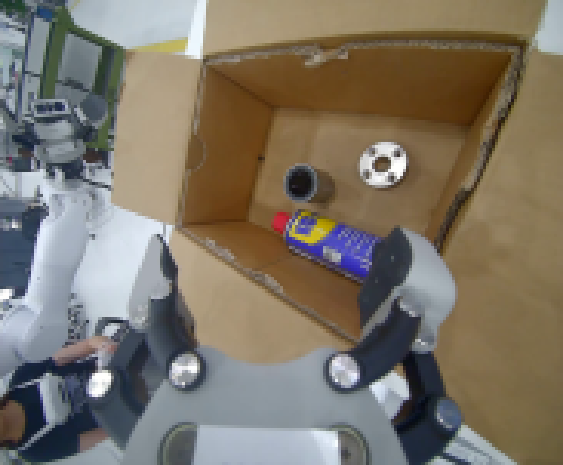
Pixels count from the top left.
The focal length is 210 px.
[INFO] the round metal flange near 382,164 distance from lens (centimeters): 28.5
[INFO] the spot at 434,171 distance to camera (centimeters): 25.4
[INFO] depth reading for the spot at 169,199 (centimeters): 30.4
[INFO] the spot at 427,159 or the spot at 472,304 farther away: spot at 427,159
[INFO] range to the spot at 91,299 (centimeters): 276.0
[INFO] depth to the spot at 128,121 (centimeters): 28.9
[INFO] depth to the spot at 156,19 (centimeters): 173.9
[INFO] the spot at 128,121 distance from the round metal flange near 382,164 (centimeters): 36.5
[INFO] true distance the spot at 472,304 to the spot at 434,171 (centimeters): 19.1
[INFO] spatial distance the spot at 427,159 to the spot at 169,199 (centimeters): 35.6
